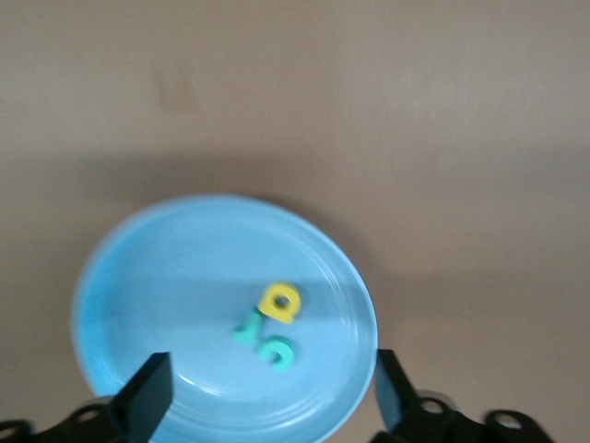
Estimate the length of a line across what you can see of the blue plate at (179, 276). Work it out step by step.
Real size ≈ 19.4 cm
Opposite edges: (73, 319), (375, 319)
Apparent size = 375 - 73 = 302 px
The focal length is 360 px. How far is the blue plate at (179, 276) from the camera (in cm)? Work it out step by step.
Distance from the camera = focal length · real size / apparent size = 360 · 19.4 / 302 = 23.1 cm
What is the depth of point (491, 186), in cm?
22.8
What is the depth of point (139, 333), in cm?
24.9
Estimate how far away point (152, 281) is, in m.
0.240
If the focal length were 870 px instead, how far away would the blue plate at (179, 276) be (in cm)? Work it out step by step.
Distance from the camera = focal length · real size / apparent size = 870 · 19.4 / 302 = 55.9 cm
